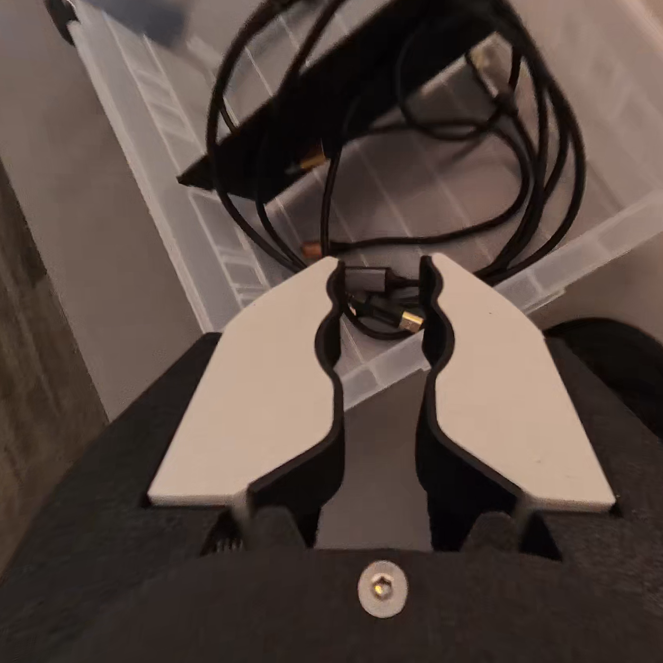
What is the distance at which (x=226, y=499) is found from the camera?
68 mm

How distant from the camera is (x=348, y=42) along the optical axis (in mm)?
192

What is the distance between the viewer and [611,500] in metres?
0.061

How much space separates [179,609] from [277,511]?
0.60 inches

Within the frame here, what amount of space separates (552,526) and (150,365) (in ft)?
1.156

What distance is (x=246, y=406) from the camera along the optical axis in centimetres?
8.1

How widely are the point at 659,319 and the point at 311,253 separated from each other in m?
0.209

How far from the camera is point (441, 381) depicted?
0.082 metres

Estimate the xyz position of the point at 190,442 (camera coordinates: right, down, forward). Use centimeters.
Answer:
(-2.2, 1.7, 7.6)

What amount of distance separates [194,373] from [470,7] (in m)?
0.186

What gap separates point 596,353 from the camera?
0.206 m

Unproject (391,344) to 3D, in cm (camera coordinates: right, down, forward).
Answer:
(3.9, 0.7, 27.0)

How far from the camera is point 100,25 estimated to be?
10.12 inches

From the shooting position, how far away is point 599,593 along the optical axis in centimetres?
4.9

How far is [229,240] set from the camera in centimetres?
24.7

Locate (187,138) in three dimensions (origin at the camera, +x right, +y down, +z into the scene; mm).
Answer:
(-88, -122, 268)
